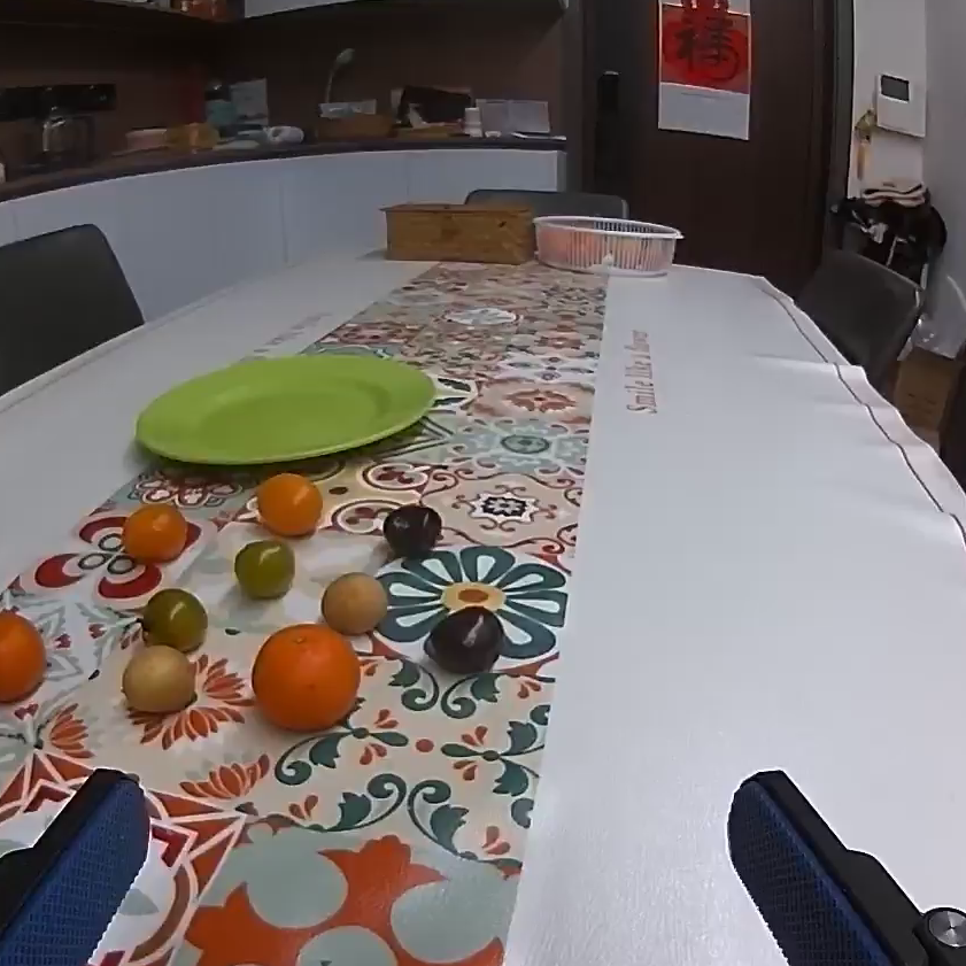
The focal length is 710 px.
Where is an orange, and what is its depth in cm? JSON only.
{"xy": [303, 677], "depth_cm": 24.2}
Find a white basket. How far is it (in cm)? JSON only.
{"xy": [616, 247], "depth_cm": 106.5}
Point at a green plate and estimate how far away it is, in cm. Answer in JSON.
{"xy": [253, 412], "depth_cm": 51.9}
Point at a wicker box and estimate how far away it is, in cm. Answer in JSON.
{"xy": [418, 231], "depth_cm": 115.3}
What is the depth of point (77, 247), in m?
1.174
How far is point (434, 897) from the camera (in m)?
0.197
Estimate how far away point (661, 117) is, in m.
2.052
